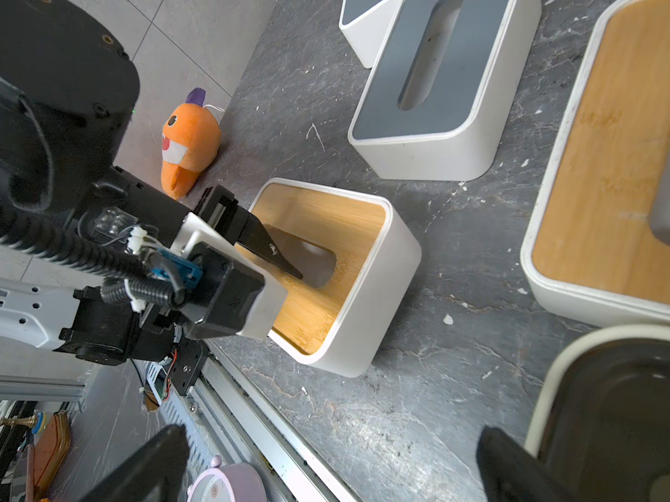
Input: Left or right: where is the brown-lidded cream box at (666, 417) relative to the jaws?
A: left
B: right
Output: B
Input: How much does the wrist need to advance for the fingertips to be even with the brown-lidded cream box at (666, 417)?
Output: 2.0 centimeters
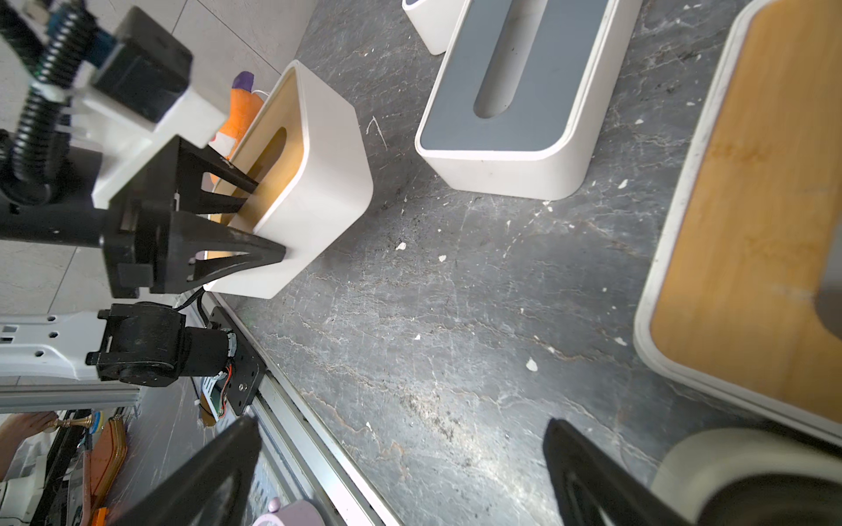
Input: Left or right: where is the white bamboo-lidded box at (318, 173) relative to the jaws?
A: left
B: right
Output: A
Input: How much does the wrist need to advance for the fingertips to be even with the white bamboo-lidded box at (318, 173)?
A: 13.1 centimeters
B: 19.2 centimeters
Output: A
